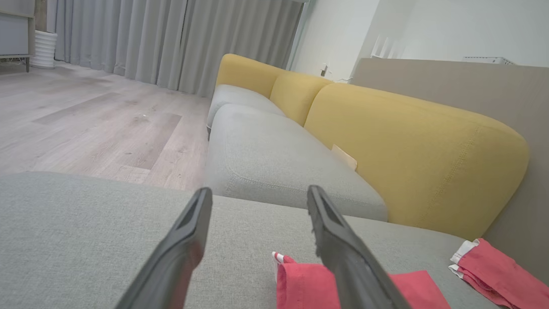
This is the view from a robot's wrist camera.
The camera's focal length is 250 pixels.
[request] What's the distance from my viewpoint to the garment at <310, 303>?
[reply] 22 cm
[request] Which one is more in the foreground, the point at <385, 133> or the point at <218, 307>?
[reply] the point at <218, 307>
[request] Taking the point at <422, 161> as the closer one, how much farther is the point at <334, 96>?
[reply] 68 cm
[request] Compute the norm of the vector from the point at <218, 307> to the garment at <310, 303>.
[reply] 9 cm
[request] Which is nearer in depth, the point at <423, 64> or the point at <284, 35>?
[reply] the point at <423, 64>
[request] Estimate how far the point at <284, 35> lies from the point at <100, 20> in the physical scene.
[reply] 243 cm
